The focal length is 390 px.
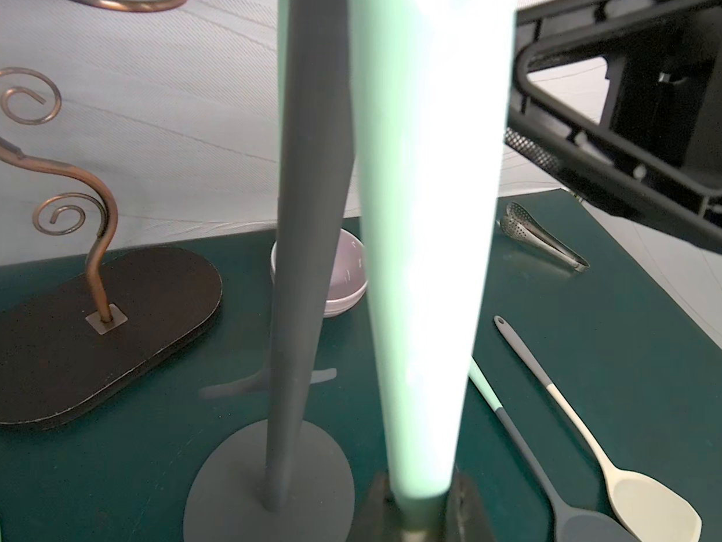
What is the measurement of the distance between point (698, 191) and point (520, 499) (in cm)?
39.2

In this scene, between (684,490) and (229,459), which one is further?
(684,490)

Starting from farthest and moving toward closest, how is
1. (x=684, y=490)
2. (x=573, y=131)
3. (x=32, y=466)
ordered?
(x=684, y=490) → (x=32, y=466) → (x=573, y=131)

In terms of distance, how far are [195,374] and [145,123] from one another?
23.0cm

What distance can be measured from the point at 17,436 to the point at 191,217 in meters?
0.25

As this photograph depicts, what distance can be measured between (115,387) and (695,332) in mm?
834

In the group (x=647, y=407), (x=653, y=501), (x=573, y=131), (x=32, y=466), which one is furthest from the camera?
(x=647, y=407)

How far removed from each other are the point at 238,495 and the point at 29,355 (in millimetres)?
211

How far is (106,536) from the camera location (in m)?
0.33

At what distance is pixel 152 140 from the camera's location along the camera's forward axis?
1.388ft

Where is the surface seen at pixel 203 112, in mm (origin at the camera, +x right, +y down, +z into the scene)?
(-153, -150, 427)

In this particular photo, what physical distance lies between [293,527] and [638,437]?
43.2cm

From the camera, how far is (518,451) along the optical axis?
419mm

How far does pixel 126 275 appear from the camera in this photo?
45.4 centimetres

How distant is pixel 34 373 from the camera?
0.38 meters

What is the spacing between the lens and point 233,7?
1.220 feet

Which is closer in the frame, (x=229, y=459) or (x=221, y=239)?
(x=229, y=459)

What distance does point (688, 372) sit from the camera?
544 mm

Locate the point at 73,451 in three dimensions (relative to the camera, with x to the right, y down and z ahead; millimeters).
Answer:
(-231, 139, 361)

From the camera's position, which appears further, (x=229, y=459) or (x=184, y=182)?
(x=184, y=182)

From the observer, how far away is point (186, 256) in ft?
1.59

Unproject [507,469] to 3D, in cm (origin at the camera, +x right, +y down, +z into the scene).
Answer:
(16.2, 20.4, 40.6)

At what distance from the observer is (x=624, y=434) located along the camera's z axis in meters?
0.46
